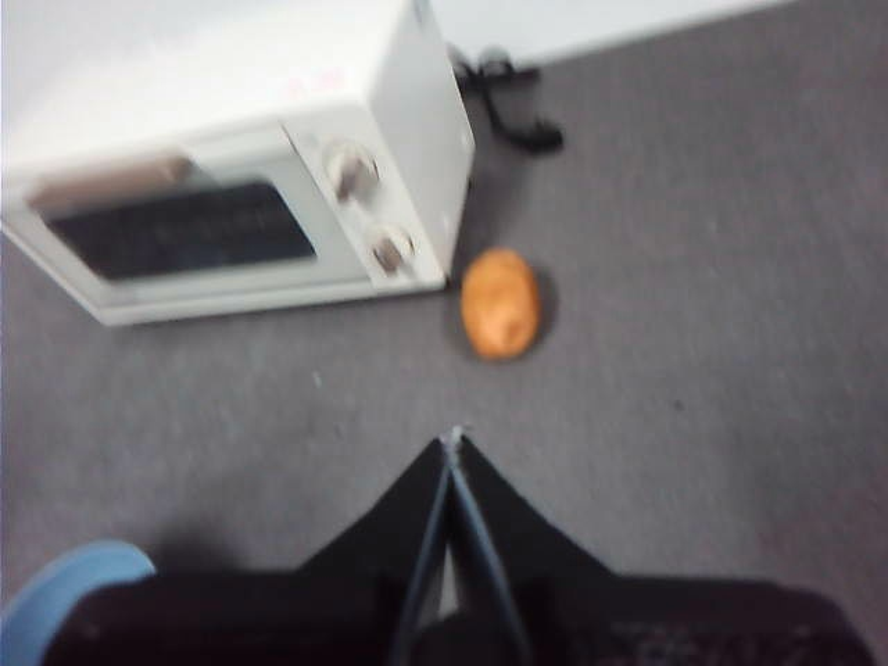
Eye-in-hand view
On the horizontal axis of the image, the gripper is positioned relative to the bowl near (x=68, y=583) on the right.
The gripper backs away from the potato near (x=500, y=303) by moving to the left.
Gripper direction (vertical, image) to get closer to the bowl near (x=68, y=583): down.
